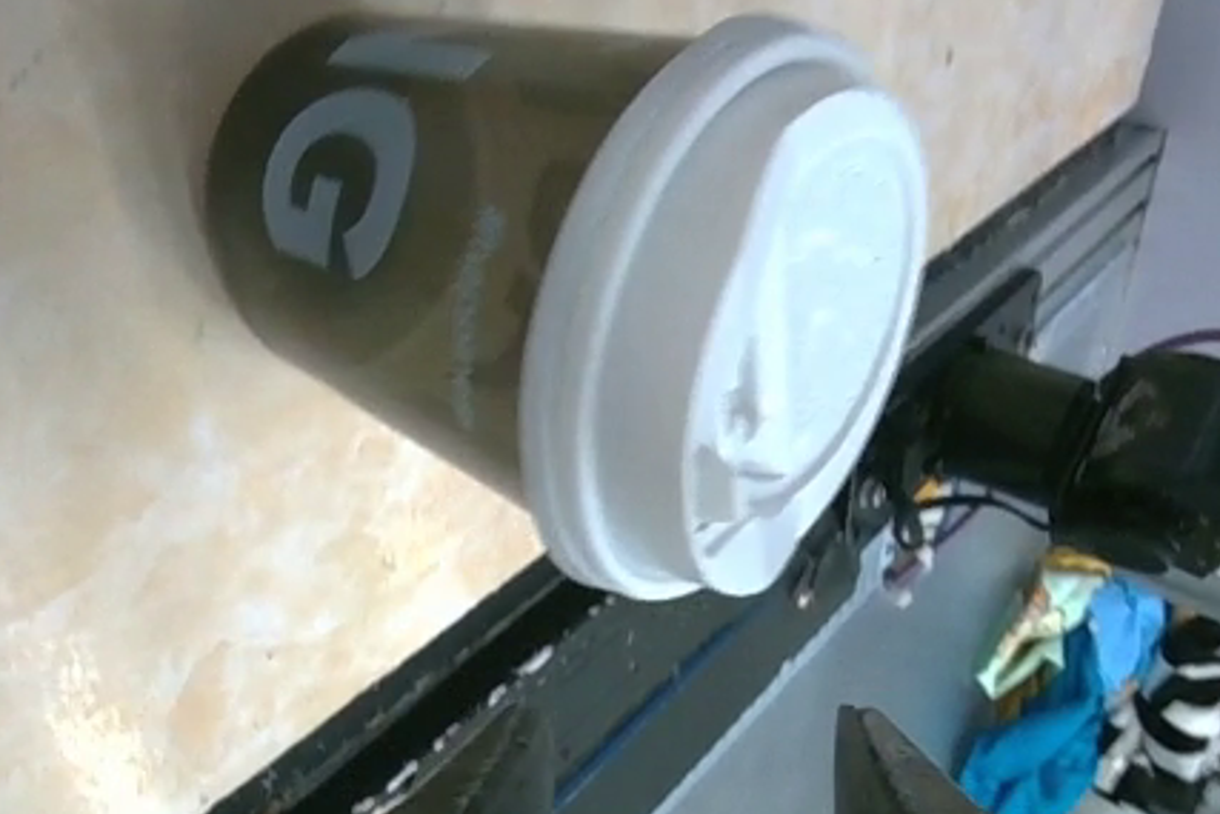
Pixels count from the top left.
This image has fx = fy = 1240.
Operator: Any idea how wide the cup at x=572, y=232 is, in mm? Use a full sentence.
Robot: Side to side, the width of the cup at x=572, y=232 is about 79 millimetres.
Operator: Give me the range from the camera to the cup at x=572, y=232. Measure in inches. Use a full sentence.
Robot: The cup at x=572, y=232 has a depth from the camera of 6.1 inches.
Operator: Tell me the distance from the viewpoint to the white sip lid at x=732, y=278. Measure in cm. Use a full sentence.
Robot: The estimated depth of the white sip lid at x=732, y=278 from the camera is 15.5 centimetres.
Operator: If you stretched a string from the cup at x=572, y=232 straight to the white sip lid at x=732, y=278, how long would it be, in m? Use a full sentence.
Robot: The actual distance between the cup at x=572, y=232 and the white sip lid at x=732, y=278 is close to 0.021 metres.
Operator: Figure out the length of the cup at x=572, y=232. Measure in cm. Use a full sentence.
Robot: The length of the cup at x=572, y=232 is about 11.5 centimetres.
